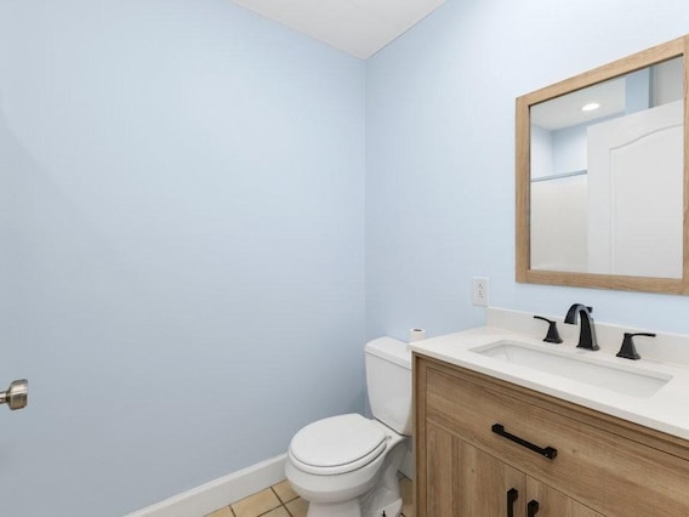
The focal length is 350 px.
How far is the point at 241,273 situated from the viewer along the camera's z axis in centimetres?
172

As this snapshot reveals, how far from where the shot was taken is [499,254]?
1.46m

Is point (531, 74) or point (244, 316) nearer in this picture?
point (531, 74)

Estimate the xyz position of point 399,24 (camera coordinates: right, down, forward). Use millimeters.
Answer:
(287, -1216, 1807)

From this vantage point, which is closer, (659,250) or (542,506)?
(542,506)

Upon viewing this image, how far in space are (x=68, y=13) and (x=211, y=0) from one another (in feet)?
1.93

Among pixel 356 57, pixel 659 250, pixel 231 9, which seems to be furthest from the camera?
pixel 356 57

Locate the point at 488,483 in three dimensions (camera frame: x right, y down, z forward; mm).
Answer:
(418, 654, 1007)

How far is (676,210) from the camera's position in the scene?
3.37ft

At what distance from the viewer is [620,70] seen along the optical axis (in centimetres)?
111

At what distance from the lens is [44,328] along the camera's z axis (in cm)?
128

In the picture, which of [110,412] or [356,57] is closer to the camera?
[110,412]

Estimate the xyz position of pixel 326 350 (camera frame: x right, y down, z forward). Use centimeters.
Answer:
(-10, 53, 200)

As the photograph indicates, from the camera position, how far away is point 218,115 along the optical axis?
1.64m

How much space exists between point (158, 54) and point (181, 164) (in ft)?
1.52

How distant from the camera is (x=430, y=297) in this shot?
5.77ft

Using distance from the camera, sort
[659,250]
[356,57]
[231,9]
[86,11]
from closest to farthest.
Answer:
[659,250] < [86,11] < [231,9] < [356,57]

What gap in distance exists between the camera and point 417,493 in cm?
124

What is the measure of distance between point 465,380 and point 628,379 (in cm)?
47

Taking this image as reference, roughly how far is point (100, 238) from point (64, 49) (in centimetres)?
71

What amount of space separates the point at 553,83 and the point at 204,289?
5.47ft

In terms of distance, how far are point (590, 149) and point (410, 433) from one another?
4.52 ft

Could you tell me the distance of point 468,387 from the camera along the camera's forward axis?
3.49ft
